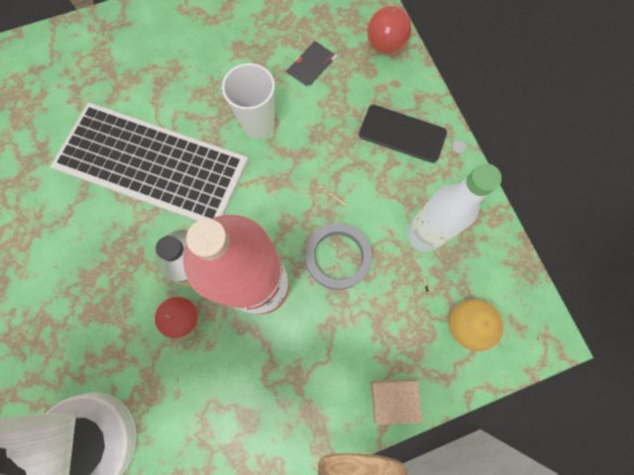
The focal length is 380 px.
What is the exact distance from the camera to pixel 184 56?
2.302 feet

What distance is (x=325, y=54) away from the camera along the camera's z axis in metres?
0.70

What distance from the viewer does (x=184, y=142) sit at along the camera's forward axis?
64.0 cm

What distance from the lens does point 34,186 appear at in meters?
0.64

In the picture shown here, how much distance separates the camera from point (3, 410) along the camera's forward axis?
553 millimetres

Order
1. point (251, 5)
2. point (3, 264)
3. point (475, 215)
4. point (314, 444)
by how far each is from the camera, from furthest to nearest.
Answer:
point (251, 5) → point (3, 264) → point (314, 444) → point (475, 215)

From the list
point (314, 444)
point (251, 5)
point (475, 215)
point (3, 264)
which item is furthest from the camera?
point (251, 5)

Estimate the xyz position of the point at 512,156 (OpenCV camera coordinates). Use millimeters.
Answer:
(751, -310, 1468)

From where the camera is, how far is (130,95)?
68.1 centimetres

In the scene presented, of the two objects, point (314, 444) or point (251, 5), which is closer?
point (314, 444)

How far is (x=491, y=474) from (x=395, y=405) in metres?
0.63

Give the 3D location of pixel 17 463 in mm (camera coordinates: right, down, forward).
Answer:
(-292, 220, 372)

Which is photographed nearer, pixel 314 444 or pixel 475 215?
pixel 475 215

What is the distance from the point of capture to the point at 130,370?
0.57m

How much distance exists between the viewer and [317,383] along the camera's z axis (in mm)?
563

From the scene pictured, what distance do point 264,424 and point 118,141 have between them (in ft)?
1.67

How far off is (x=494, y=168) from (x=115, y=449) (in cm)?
58.6

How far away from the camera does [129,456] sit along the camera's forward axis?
0.52 meters

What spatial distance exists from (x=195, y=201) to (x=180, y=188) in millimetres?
33

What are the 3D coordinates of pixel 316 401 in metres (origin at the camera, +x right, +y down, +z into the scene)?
(-0.001, 0.239, 0.557)

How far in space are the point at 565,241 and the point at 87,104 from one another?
1.50 meters

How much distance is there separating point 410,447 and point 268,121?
111.3cm
